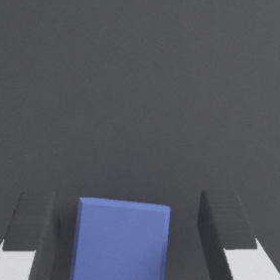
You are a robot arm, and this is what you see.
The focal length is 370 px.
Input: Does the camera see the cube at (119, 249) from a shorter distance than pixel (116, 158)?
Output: Yes.
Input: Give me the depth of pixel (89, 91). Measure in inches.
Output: The depth is 5.1 in.
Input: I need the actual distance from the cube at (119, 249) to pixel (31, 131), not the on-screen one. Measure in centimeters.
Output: That's roughly 5.4 cm.
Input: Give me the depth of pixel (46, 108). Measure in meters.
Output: About 0.129 m from the camera.
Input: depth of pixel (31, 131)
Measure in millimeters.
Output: Pixel (31, 131) sits about 128 mm away.
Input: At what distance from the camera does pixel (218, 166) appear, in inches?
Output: About 5.0 in.
